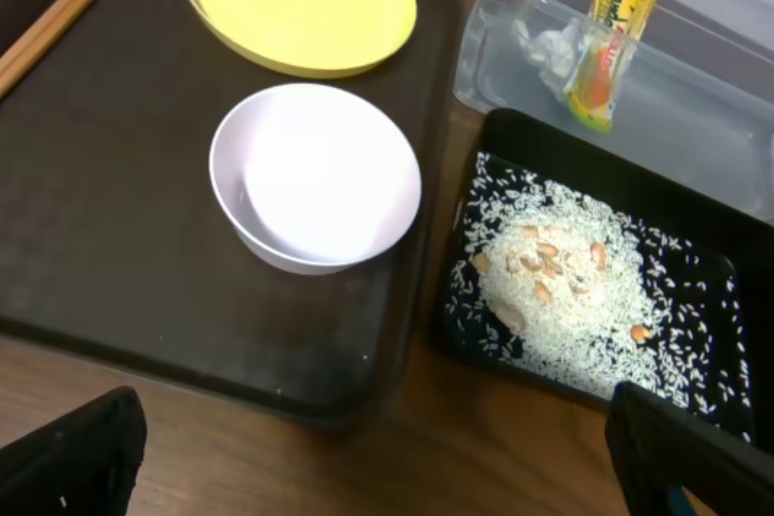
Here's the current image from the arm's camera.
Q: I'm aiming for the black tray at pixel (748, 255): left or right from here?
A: right
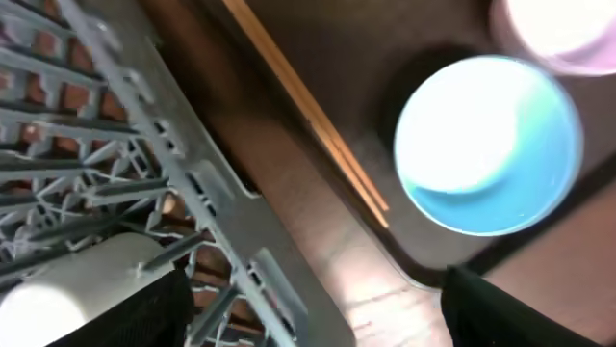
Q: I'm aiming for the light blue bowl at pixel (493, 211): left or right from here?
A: right
